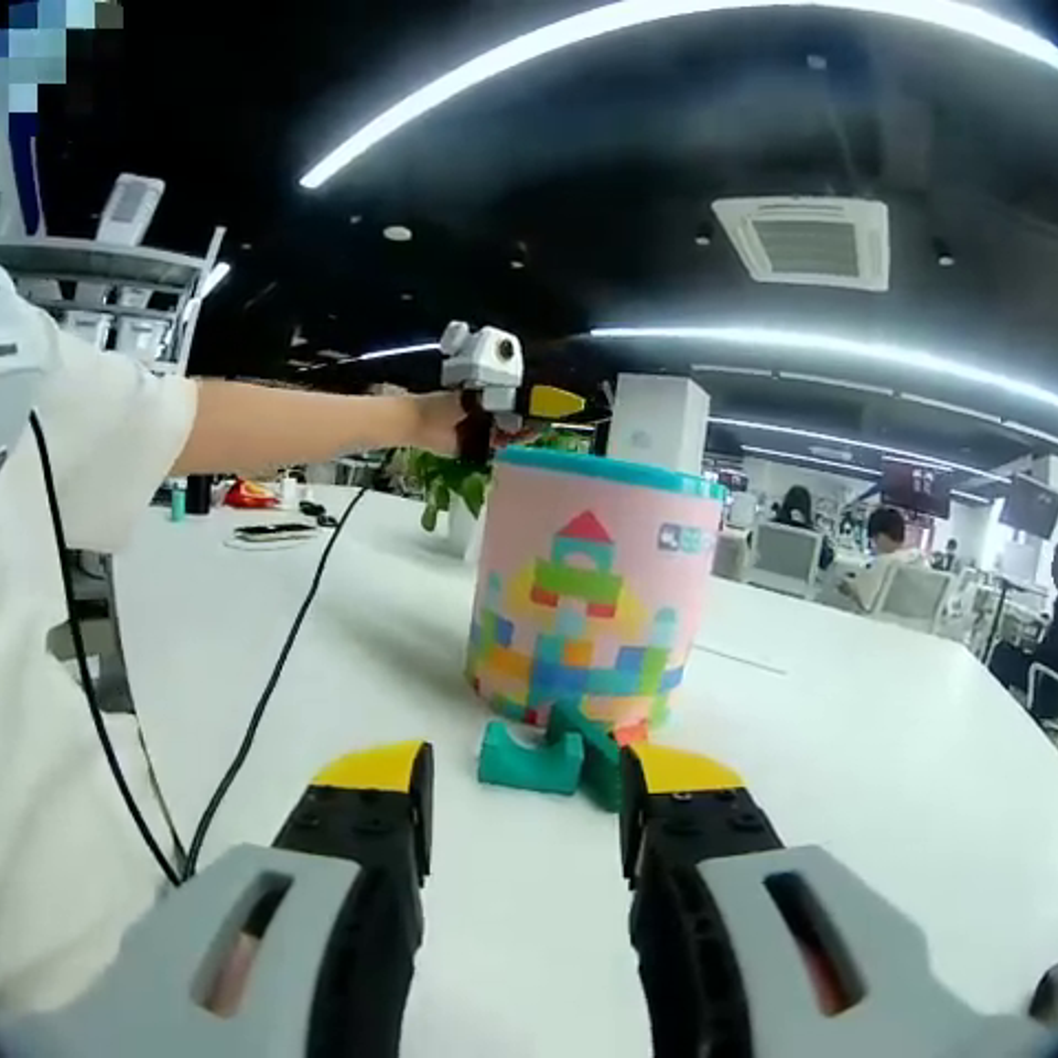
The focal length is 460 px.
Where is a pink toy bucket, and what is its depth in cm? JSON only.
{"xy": [596, 545], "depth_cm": 30.5}
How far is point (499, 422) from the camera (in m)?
0.459
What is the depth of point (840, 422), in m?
4.557
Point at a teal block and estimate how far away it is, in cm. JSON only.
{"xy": [547, 765], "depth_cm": 25.3}
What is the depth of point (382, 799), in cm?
7.9
